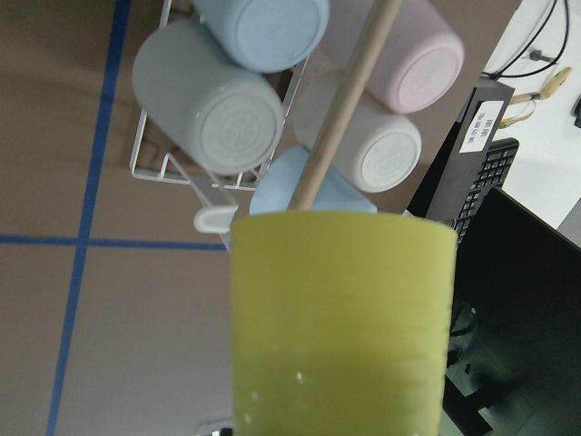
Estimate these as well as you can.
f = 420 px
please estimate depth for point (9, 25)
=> roughly 0.288 meters
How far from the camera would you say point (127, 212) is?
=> roughly 0.408 meters
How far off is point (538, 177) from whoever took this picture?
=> roughly 0.893 meters
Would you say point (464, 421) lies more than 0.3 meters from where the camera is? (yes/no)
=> yes
